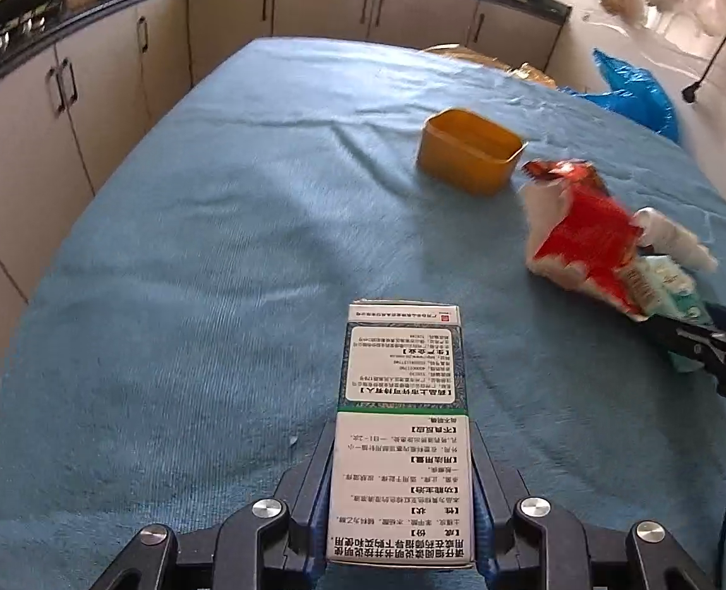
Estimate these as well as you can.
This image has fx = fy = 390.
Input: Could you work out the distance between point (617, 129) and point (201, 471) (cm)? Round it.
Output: 59 cm.
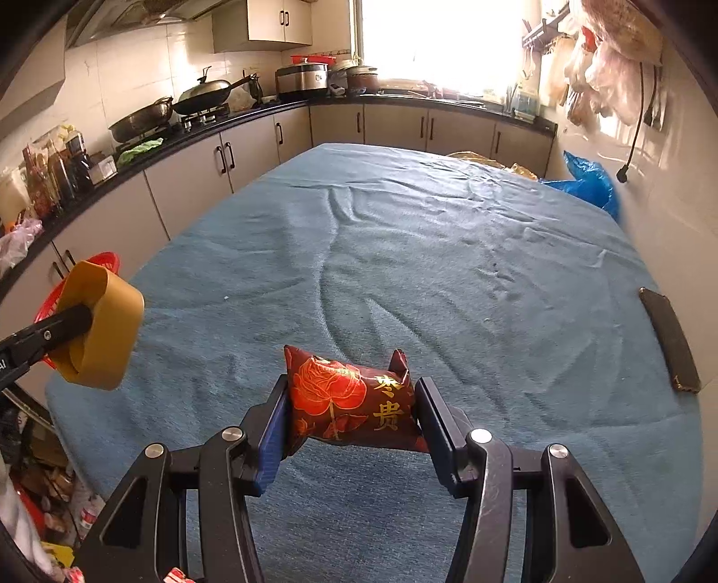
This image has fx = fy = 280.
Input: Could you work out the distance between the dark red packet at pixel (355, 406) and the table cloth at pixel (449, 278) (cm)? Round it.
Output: 17 cm.
